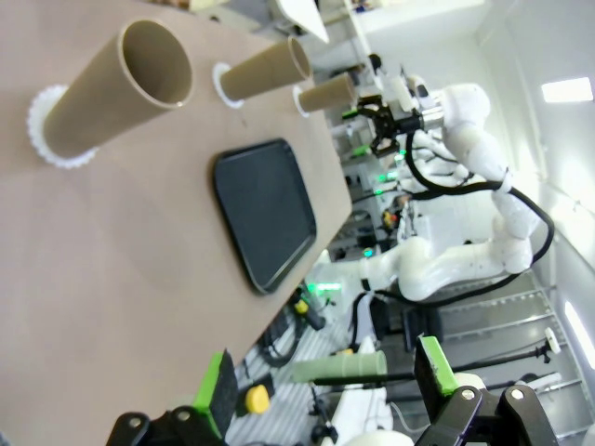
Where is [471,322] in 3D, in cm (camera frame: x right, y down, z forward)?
(210.6, 114.3, 360.0)

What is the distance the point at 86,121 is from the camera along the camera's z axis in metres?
0.241

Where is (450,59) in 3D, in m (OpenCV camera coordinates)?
(2.157, -2.369, 4.012)

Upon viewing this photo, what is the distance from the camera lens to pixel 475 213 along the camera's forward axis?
3866 mm

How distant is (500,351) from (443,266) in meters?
3.174

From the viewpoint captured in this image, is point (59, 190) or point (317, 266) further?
point (317, 266)

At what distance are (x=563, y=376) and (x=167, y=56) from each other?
158.49 inches

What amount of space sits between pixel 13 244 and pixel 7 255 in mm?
12

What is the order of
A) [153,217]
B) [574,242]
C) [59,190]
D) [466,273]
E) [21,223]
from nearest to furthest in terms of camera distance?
1. [21,223]
2. [59,190]
3. [153,217]
4. [466,273]
5. [574,242]

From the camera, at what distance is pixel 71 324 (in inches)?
10.57

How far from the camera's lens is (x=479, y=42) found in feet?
12.560

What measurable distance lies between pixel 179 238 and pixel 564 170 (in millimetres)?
3898

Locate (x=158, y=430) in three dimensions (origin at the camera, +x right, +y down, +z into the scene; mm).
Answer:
(-41, 60, 81)

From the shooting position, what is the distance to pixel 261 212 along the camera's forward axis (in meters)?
0.635

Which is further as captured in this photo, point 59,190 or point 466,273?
point 466,273

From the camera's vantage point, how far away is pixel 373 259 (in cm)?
105.2

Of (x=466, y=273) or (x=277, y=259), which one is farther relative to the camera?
(x=466, y=273)

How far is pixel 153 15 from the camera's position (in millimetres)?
438

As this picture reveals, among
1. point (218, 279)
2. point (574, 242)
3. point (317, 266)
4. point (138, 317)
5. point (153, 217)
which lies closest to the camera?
point (138, 317)

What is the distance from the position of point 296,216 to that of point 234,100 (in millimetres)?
289

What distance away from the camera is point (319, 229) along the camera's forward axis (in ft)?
2.901

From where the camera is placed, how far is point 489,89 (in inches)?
156.30

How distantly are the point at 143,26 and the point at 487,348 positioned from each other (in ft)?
13.344
